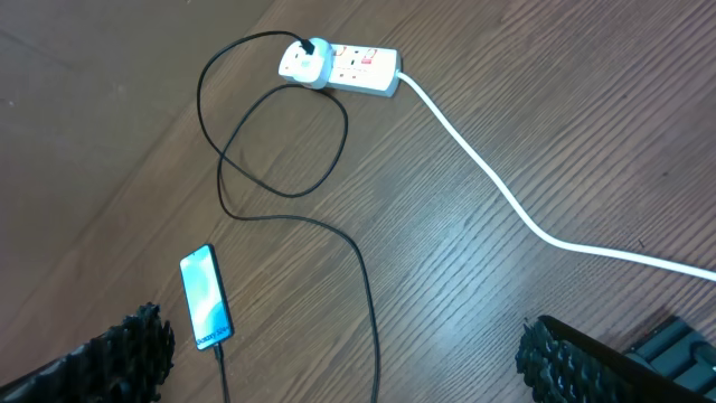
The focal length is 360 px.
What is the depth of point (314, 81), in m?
0.531
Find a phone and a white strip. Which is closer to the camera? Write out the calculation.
Phone: at (209, 317), depth ≈ 57.7 cm
White strip: at (597, 251), depth ≈ 38.0 cm
Compare the depths: 38.0 < 57.7
Answer: white strip
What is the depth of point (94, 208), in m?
0.762
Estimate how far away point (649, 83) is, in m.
0.392
